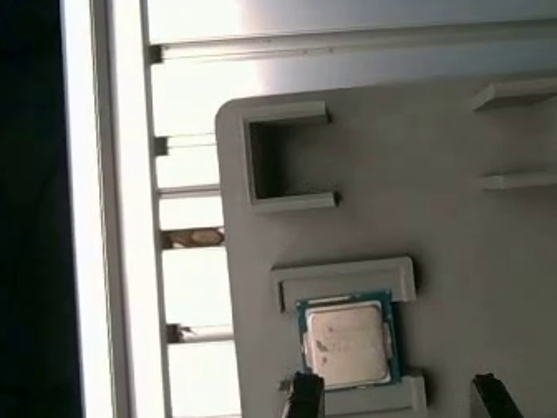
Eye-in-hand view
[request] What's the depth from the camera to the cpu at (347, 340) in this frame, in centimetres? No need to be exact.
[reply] Around 26 centimetres
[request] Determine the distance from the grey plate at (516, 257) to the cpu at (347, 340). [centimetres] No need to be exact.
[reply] Around 8 centimetres
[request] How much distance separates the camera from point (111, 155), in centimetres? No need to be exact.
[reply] Around 29 centimetres
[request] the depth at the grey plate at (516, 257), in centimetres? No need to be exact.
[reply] Around 27 centimetres
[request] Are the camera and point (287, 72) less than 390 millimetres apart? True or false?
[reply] True
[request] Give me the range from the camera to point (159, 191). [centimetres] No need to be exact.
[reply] Around 29 centimetres
